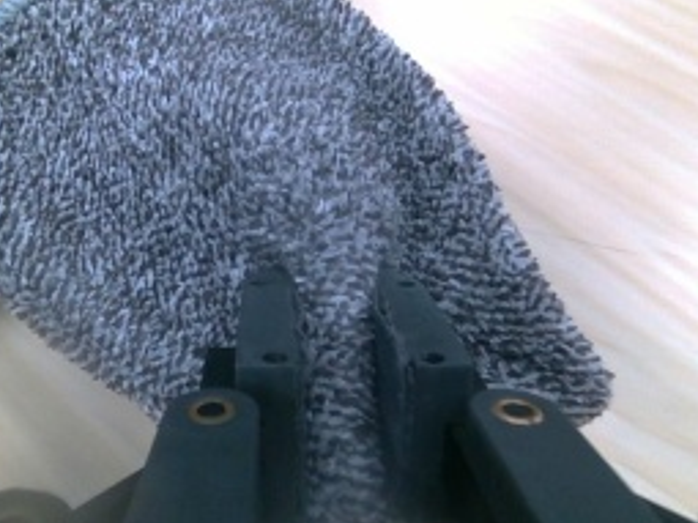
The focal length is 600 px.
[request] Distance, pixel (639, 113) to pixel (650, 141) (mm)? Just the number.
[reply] 15
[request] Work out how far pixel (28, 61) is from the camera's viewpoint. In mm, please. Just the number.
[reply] 103
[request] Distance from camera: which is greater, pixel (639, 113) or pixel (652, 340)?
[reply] pixel (639, 113)
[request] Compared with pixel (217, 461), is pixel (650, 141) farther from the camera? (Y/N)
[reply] Y
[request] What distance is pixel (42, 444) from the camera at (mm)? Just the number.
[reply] 189
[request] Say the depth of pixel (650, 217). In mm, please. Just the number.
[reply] 251
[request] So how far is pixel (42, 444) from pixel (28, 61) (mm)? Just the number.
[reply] 138
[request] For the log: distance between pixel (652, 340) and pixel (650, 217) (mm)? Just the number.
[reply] 53
